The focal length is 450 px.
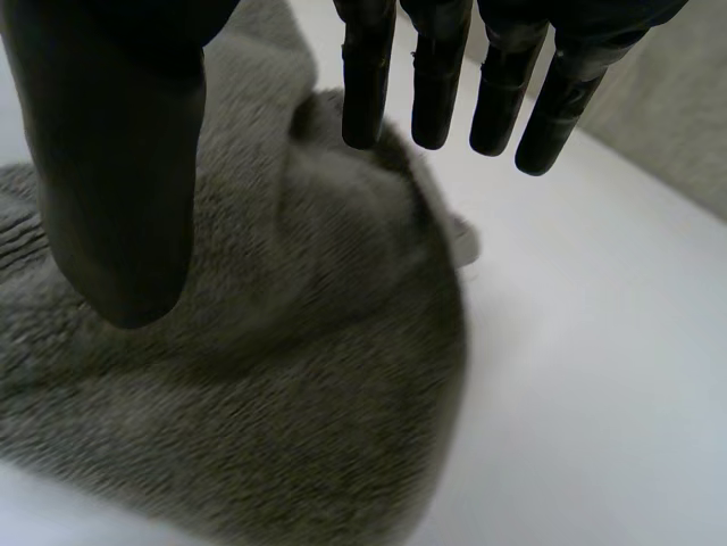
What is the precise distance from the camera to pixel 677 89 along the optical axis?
565 millimetres

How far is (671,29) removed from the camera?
1.815ft

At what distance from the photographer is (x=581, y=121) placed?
2.144ft

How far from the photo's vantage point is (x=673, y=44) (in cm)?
55.8

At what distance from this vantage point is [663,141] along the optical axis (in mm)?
588

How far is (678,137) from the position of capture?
0.576 m

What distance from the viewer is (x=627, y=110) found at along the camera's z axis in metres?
0.610

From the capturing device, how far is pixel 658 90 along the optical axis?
0.580m
